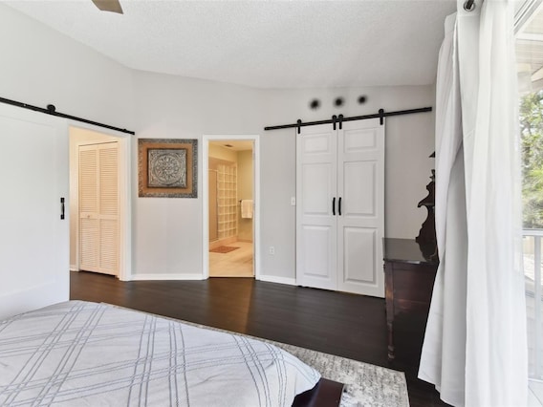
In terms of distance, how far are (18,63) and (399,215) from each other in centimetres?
418

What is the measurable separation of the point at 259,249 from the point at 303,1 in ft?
9.40

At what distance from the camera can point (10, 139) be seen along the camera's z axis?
2248mm

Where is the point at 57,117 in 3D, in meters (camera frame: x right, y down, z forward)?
(-2.18, -0.87, 2.66)

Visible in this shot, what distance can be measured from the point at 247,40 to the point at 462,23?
186 centimetres

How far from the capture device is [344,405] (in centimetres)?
151

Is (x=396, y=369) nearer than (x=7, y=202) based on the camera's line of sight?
Yes

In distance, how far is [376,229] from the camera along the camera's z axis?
3.32 m

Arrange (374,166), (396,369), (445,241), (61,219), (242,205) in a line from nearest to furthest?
(445,241), (396,369), (61,219), (374,166), (242,205)

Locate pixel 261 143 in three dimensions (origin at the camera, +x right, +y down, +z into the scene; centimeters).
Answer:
(-15, -84, 383)

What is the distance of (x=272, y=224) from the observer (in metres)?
3.84

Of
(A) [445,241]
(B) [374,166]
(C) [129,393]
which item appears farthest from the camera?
(B) [374,166]

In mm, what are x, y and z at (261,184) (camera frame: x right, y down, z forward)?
(-153, -266, 3864)

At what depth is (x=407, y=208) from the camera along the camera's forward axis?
10.7 ft

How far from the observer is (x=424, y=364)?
155 cm

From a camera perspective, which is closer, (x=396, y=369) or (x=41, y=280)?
(x=396, y=369)

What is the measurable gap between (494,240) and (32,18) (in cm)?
398

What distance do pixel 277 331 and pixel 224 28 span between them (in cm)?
276

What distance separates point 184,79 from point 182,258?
98.7 inches

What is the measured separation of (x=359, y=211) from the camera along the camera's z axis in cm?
339

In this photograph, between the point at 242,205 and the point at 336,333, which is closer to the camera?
the point at 336,333

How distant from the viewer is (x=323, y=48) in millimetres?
2711

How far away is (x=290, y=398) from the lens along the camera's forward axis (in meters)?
1.00
